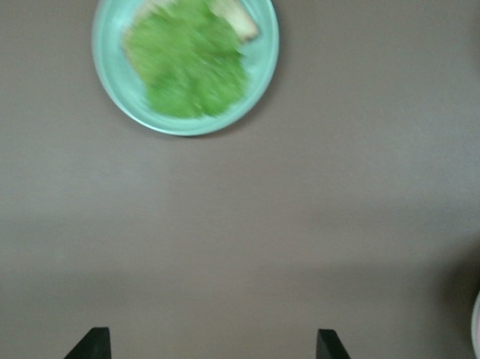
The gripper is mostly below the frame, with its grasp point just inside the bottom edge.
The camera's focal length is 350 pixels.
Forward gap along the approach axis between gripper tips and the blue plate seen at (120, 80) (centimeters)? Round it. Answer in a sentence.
Looking down the gripper's axis, the fingertips are behind the blue plate seen at (120, 80) by 24 centimeters.

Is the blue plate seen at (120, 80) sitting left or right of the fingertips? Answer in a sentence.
From the hand's current position, the blue plate seen at (120, 80) is to the left.

